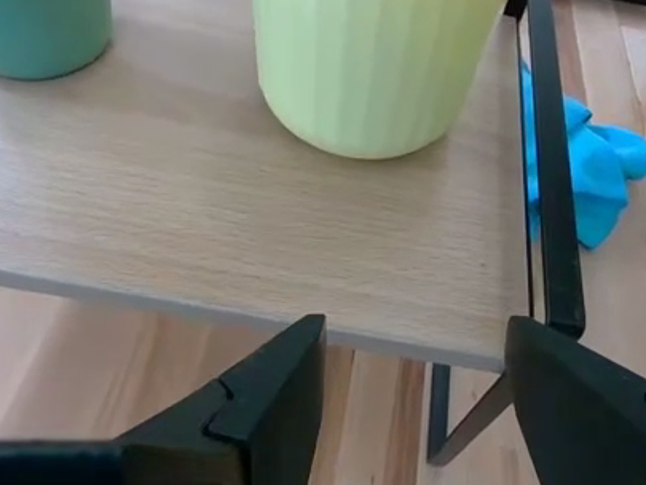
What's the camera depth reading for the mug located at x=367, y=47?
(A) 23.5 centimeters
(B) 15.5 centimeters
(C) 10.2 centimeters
(B) 15.5 centimeters
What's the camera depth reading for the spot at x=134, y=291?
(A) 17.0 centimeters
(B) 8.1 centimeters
(A) 17.0 centimeters
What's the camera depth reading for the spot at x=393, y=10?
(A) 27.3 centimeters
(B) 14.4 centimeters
(B) 14.4 centimeters
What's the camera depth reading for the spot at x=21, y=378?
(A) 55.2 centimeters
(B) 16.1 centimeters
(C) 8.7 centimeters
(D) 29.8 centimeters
(D) 29.8 centimeters
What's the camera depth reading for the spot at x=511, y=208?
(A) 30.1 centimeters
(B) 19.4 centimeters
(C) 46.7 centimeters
(B) 19.4 centimeters
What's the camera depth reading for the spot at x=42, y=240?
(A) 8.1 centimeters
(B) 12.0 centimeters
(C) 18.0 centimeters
(C) 18.0 centimeters
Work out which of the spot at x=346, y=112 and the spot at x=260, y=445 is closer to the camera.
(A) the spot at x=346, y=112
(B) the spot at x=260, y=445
(B) the spot at x=260, y=445
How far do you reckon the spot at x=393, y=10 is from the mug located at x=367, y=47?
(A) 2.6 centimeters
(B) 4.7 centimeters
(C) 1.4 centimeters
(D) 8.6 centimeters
(C) 1.4 centimeters
